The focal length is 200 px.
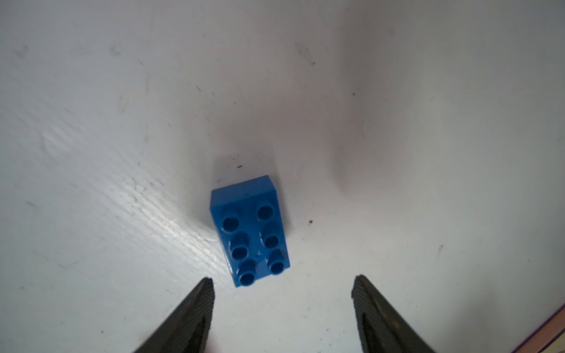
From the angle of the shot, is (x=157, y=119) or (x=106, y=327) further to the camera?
(x=106, y=327)

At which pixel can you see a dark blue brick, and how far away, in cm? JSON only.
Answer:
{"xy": [249, 232], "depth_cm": 9.9}

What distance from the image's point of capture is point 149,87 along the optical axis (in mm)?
83

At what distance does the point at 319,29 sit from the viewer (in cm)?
9.6

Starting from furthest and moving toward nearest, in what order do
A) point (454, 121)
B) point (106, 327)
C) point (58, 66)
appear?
point (454, 121) → point (106, 327) → point (58, 66)

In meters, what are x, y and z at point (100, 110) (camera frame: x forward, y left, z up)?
(0.081, 0.074, 0.024)

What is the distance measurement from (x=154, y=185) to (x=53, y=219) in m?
0.043

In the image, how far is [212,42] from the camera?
8.5 centimetres

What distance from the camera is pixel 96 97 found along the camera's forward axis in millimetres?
79

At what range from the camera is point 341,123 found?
0.115m

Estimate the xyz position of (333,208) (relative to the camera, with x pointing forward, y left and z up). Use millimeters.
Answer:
(132, -35, -22)

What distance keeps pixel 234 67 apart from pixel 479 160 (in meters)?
0.196

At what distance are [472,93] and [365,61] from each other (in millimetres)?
90

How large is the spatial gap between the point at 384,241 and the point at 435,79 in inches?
4.39

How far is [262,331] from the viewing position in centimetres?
14.9

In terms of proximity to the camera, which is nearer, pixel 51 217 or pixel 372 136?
pixel 51 217

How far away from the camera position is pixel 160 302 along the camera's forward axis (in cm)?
11.7

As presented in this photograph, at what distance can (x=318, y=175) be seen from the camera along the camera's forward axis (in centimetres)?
12.1
